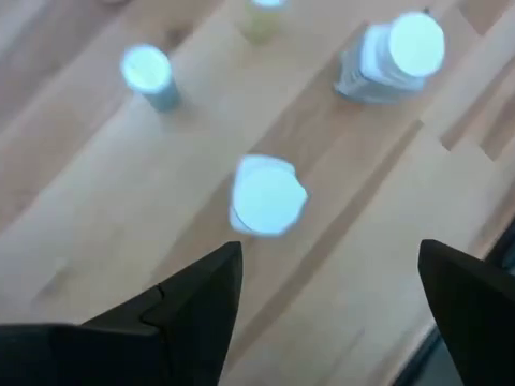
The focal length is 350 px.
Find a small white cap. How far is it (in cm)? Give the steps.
Position in the image: (144, 64)
Endpoints: (134, 46), (157, 92)
Size in pixels = sqrt((157 - 134)^2 + (92 - 46)^2) = 51 px
Physical size: about 2.7 cm
Depth = focal length * physical size / size in pixels = 350 * 2.7 / 51 = 18.5 cm
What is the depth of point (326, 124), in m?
0.29
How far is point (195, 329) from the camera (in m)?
0.07
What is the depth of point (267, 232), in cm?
19.4
